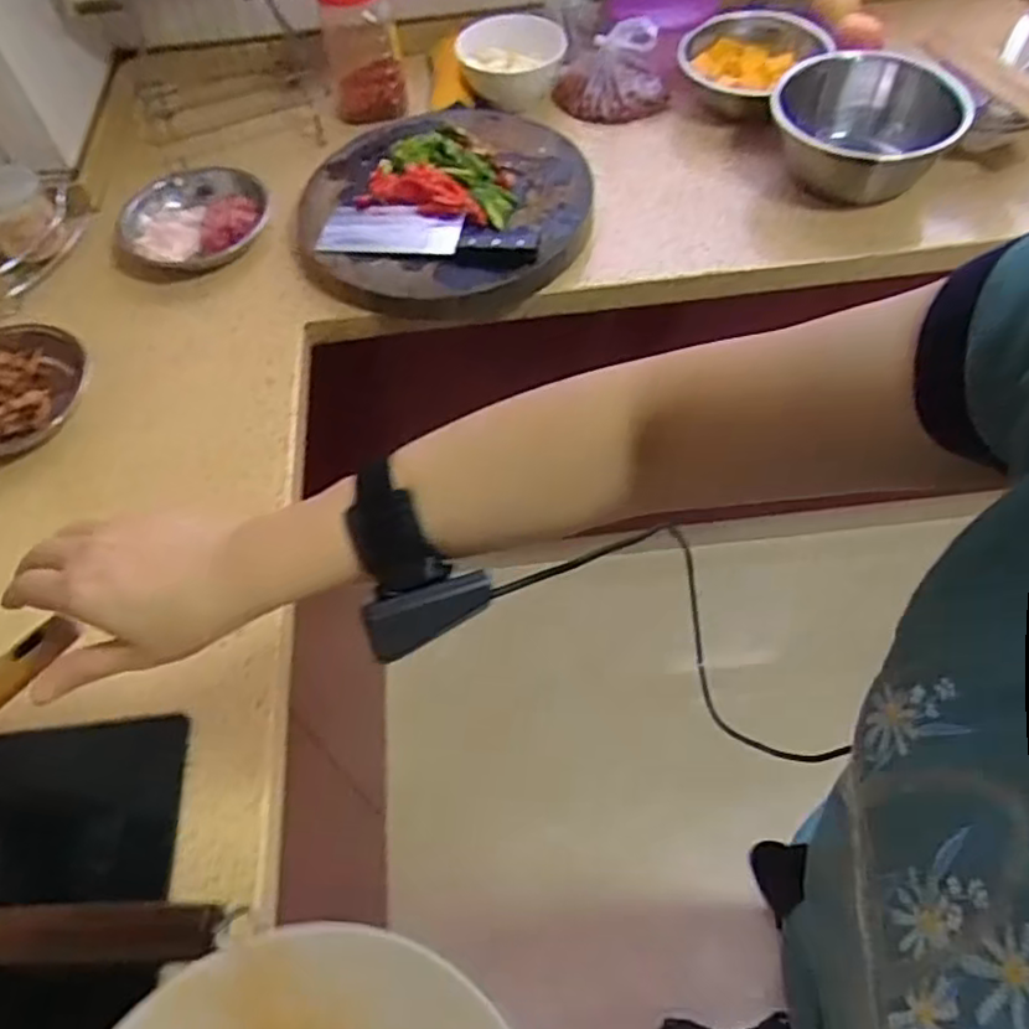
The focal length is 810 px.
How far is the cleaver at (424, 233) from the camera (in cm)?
101.8
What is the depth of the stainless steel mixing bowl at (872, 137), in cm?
106.7
